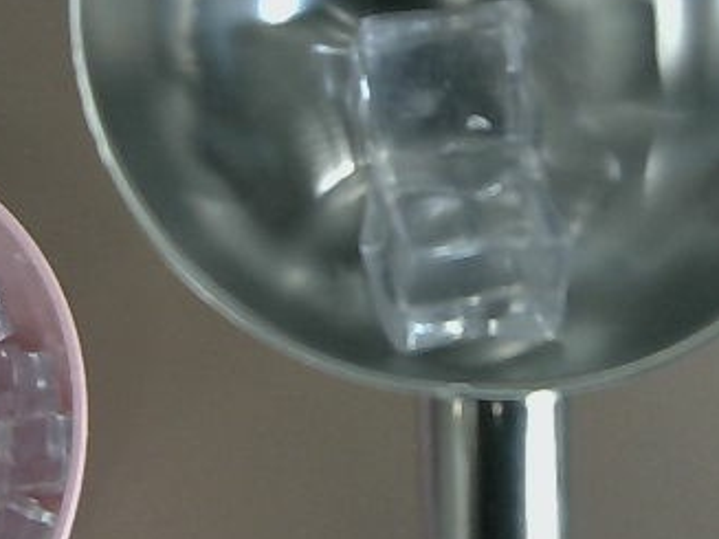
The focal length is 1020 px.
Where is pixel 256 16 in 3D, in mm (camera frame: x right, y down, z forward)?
(-17, -42, 166)

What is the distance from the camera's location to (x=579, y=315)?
0.491ft

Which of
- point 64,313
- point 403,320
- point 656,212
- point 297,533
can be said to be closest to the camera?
point 403,320

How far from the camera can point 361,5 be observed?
168 mm

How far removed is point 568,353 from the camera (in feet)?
0.456

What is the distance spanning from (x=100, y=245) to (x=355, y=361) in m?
0.289

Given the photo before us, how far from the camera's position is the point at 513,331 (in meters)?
0.141

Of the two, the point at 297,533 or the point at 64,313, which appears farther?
the point at 297,533

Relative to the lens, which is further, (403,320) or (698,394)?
(698,394)

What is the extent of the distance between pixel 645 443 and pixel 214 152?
0.284 meters

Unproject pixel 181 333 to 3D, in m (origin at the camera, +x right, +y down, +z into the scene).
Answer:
(-0.069, 0.024, 0.400)

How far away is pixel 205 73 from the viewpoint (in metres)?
0.163

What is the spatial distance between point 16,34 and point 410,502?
0.259m

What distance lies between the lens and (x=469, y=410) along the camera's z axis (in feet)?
0.389

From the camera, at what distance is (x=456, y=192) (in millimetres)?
155

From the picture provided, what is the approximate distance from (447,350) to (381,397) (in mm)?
262

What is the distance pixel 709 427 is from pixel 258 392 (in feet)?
0.578

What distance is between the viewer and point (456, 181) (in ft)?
0.513

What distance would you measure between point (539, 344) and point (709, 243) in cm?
4.1

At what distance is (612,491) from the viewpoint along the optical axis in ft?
1.280

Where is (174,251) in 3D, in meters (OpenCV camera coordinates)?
(-0.027, -0.003, 0.151)

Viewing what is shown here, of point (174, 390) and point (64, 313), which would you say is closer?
point (64, 313)

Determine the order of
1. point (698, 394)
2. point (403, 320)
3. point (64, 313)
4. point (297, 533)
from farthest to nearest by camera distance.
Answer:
1. point (698, 394)
2. point (297, 533)
3. point (64, 313)
4. point (403, 320)
